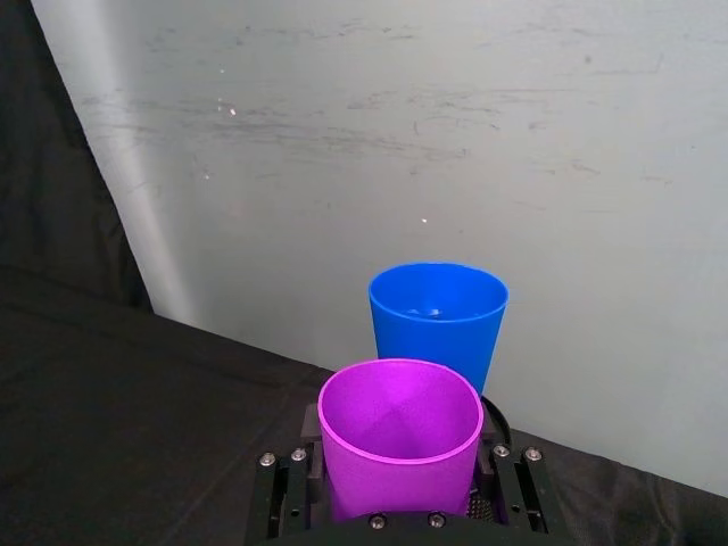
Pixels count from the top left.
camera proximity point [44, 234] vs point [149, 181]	point [44, 234]
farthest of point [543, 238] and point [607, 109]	point [543, 238]
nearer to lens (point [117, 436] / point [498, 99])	point [117, 436]
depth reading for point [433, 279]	22.6 centimetres
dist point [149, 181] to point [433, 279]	81.0 centimetres
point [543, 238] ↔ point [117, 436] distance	51.6 centimetres
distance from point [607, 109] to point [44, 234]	85.7 centimetres
